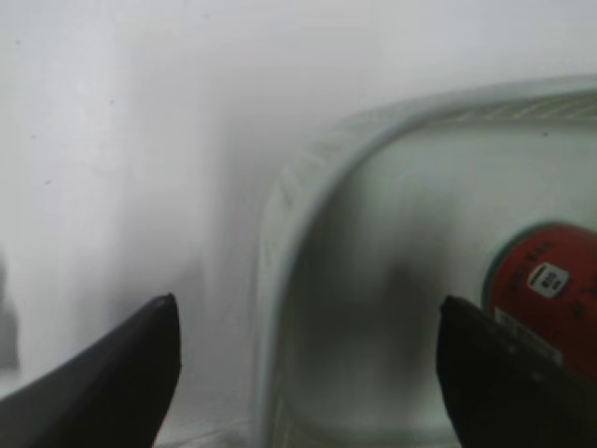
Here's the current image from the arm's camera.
I need to know if the surface at (219, 287) is closer than 400 millimetres to the camera. Reply YES or NO. -> YES.
Is it the surface at (465, 234) or the surface at (103, 216) that's closer to the camera? -> The surface at (103, 216).
Can you tell how far the surface at (123, 163) is from the camera? (in mm) -> Approx. 133 millimetres.
